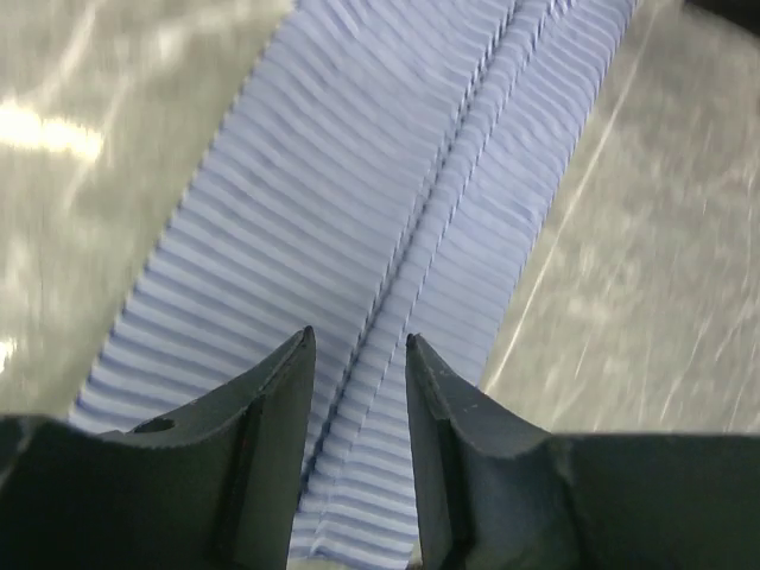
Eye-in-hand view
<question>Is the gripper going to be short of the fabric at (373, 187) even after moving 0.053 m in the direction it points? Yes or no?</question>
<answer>yes</answer>
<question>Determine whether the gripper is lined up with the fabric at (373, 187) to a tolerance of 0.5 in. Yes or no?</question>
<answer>no</answer>
